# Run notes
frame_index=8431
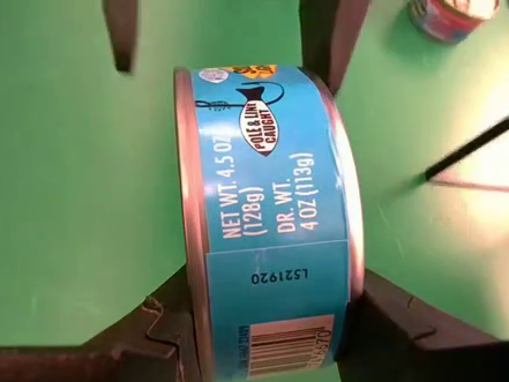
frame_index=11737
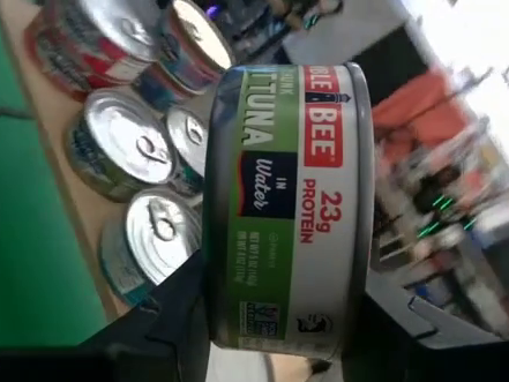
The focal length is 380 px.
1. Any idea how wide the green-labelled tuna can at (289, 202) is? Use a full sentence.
The width of the green-labelled tuna can at (289, 202) is 3.5 cm.
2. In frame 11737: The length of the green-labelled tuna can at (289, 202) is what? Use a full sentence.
The real-world length of the green-labelled tuna can at (289, 202) comes to approximately 7.0 cm.
